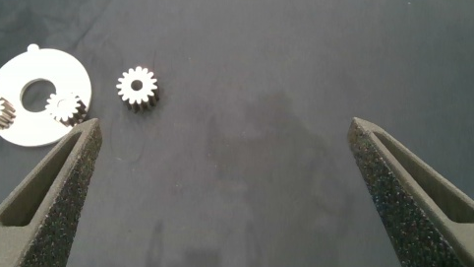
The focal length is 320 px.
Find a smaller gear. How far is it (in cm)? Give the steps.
Location: (65, 107)
Endpoints: (46, 109), (86, 109)
Span in pixels = 86 - 46 = 40 px
Real span ≈ 4.6 cm
Depth = focal length × real span / span in pixels = 320 × 4.6 / 40 = 36.8 cm
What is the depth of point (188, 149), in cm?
40.1
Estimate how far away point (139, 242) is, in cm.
37.1
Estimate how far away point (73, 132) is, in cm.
11.4
